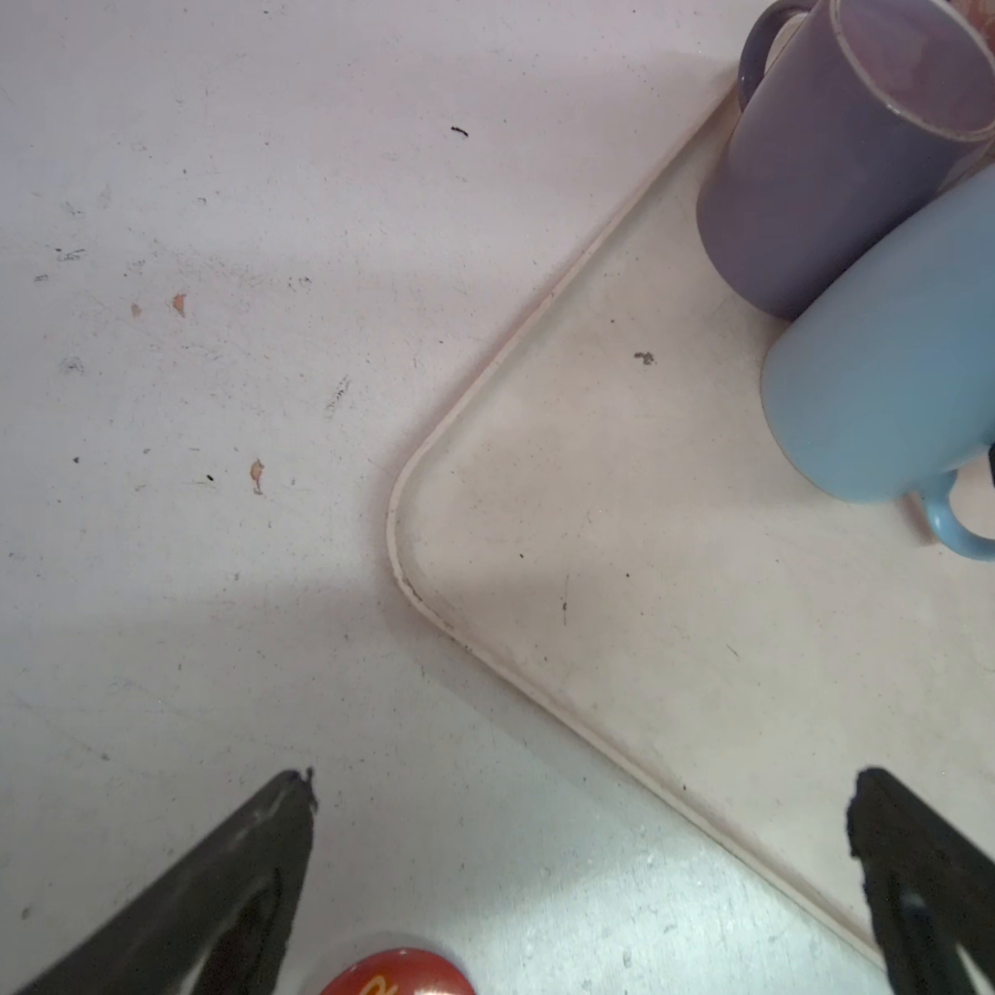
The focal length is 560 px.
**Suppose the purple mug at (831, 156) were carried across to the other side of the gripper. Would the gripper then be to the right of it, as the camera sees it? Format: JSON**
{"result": "yes"}

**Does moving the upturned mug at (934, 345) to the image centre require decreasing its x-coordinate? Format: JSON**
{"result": "yes"}

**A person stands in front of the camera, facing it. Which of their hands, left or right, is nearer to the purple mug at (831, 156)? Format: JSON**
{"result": "left"}

